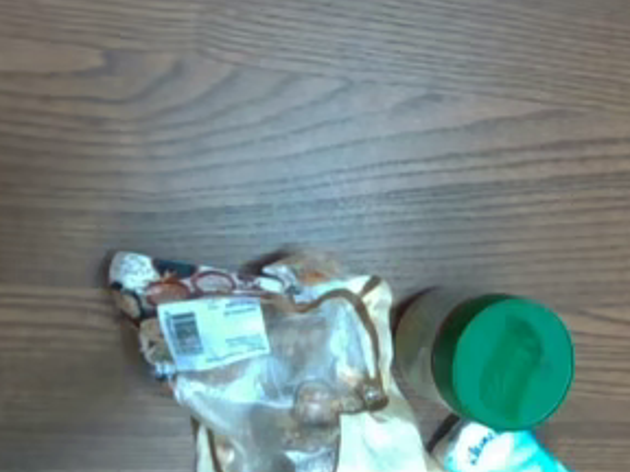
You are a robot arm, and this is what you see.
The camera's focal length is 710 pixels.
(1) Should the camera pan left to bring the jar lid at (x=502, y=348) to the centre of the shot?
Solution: No
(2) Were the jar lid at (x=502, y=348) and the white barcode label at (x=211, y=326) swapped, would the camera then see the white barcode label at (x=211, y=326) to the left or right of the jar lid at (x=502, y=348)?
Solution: Right
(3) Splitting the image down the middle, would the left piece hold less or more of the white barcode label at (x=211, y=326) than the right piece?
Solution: More
